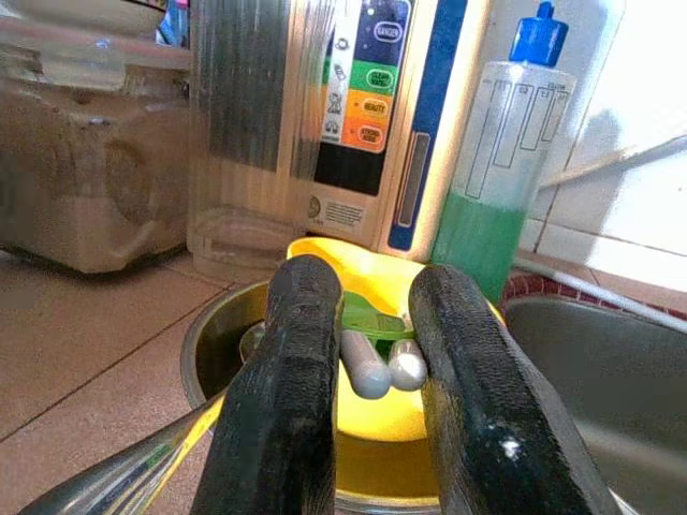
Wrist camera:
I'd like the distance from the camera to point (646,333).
Along the camera's viewing axis, point (646,333) is 38.9 centimetres out.
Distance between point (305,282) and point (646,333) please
The actual distance between point (305,282) and point (646,333) is close to 41.3 centimetres.
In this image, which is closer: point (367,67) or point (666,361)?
Of point (367,67) and point (666,361), the lower depth value goes to point (367,67).
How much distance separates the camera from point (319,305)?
Point (319,305) lies at roughly 8.2 centimetres from the camera.
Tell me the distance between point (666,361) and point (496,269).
Taking depth into account, point (666,361) and point (496,269) are 21.1 centimetres apart.
